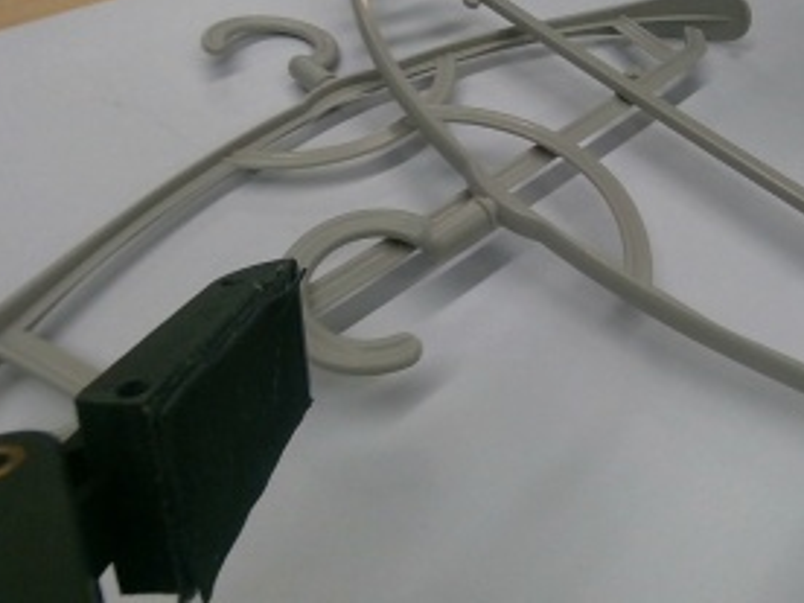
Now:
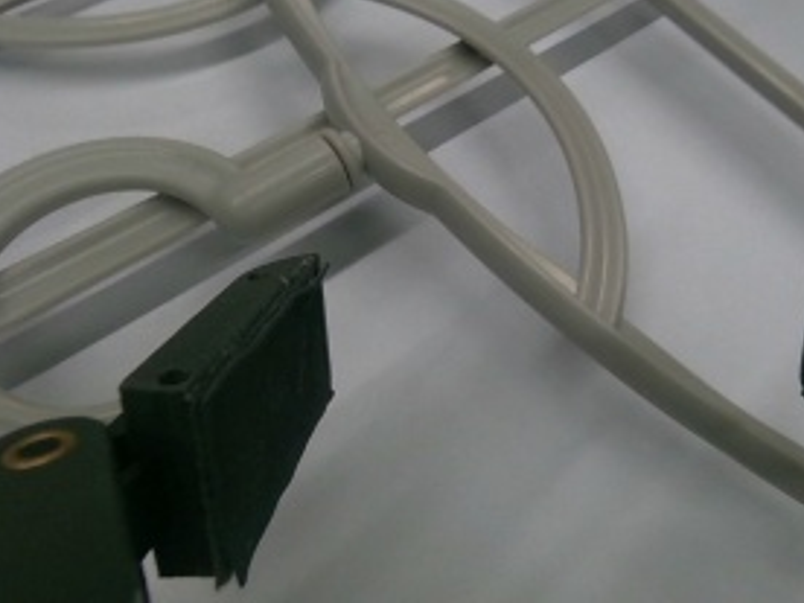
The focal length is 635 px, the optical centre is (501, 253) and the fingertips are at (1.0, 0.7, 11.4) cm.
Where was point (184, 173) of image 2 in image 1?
[401, 224]
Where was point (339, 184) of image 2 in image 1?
[485, 226]
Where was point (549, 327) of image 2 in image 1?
[614, 298]
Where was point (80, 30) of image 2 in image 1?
[308, 157]
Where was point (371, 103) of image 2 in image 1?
[493, 182]
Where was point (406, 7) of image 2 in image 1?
[498, 127]
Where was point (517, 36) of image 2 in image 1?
[569, 138]
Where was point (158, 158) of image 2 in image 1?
[386, 218]
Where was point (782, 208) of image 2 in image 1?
[752, 234]
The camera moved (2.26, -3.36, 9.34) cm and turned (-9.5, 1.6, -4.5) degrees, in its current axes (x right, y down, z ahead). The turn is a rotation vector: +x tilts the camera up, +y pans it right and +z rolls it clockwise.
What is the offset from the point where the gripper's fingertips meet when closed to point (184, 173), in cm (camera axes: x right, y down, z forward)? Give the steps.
Same point in image 1: (401, 224)
Lens distortion: small
With the camera's turn undone = (401, 224) rotated by (9.5, -1.6, 4.5) degrees = (387, 108)
Shift in x = 387 − 184 = 203 px
Pixels from centre = 387 − 501 = -114 px
Depth = (focal length × move right − pixels from centre × move ahead) ÷ shift = (635 × 2.26 − (-114) × 9.34) ÷ 203 = (1435.1 − (-1064.76)) ÷ 203 = 2499.86 ÷ 203 = 12.3 cm
Right of the camera = (x − centre x) × depth ÷ focal length = (184 − 501) × 12.3 ÷ 635 = -6.1 cm
Down from the camera = (y − centre y) × depth ÷ focal length = (173 − 253) × 12.3 ÷ 635 = -1.5 cm
From the fingertips = (right, down, depth) − fingertips = (-6.1, -1.5, 12.3) − (1.0, 0.7, 11.4) = (-7.1, -2.2, 0.9) cm
Would the fingertips close on that exact spot? no
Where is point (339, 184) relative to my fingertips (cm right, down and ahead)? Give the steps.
Same point in image 1: (485, 226)
Lens distortion: small
With the camera's turn undone = (485, 226) rotated by (9.5, -1.6, 4.5) degrees = (473, 117)
Shift in x = 473 − 339 = 134 px
Pixels from centre = 473 − 501 = -28 px
Depth = (focal length × move right − pixels from centre × move ahead) ÷ shift = (635 × 2.26 − (-28) × 9.34) ÷ 134 = (1435.1 − (-261.52)) ÷ 134 = 1696.62 ÷ 134 = 12.7 cm
Right of the camera = (x − centre x) × depth ÷ focal length = (339 − 501) × 12.7 ÷ 635 = -3.2 cm
Down from the camera = (y − centre y) × depth ÷ focal length = (184 − 253) × 12.7 ÷ 635 = -1.4 cm
From the fingertips = (right, down, depth) − fingertips = (-3.2, -1.4, 12.7) − (1.0, 0.7, 11.4) = (-4.2, -2.1, 1.3) cm
Would the fingertips close on that exact spot? no
